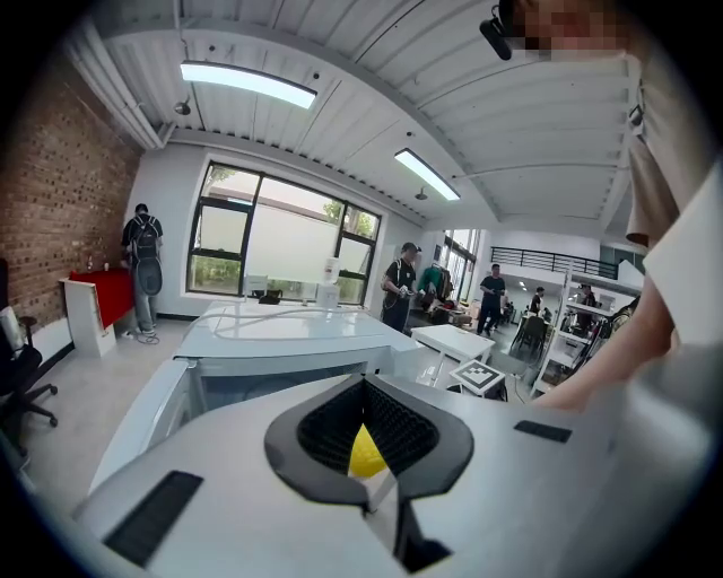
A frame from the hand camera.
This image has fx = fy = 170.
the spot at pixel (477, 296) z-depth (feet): 18.3
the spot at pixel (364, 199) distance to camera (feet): 10.6
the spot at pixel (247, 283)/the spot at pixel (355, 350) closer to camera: spot at pixel (355, 350)
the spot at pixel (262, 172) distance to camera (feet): 7.7
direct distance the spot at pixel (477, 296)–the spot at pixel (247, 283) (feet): 22.3
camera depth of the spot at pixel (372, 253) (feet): 13.1
